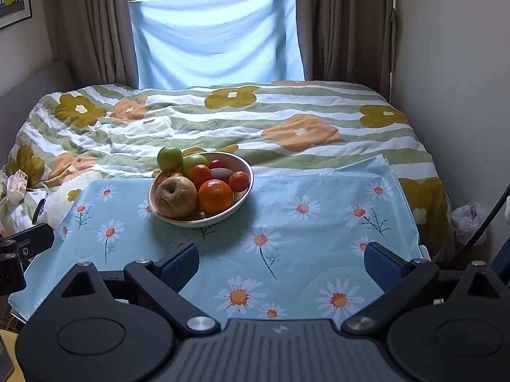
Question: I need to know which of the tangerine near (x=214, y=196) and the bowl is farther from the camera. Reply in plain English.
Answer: That would be the bowl.

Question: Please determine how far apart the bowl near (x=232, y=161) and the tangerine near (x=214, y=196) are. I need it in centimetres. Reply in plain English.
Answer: I'd say 12.7 cm.

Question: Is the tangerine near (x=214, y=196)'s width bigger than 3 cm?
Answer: Yes.

